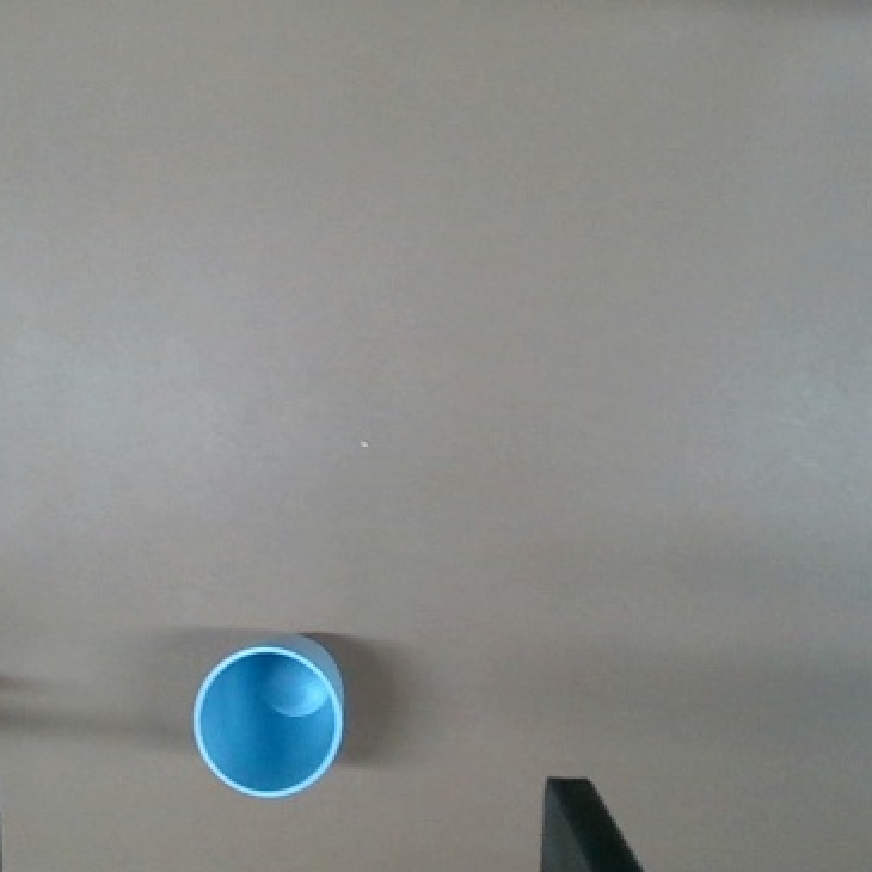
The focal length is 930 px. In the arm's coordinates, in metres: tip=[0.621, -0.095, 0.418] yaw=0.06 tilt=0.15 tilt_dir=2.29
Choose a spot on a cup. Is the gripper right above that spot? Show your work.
Cup: pixel (271, 701)
Going straight down, the gripper lands at: (377, 597)
Error right in the picture ≈ -0.068 m
Error up in the picture ≈ -0.063 m
Picture right, in the arm's axes = (cos(yaw), sin(yaw)) = (cos(0.06), sin(0.06)) = (0.998, 0.060)
Picture up, in the arm's axes = (-sin(yaw), cos(yaw)) = (-0.060, 0.998)
Move = error right × picture right + error up × picture up = -0.068 × (0.998, 0.060) + (-0.063) × (-0.060, 0.998) = (-0.064, -0.067) m
Goal = tip + move = (0.621, -0.095) + (-0.064, -0.067) = (0.557, -0.162) m
Distance to move = √((-0.064)² + (-0.067)²) = 0.093 m
Lined up (within 0.02 m)? 0.093 ≥ 0.02, so no
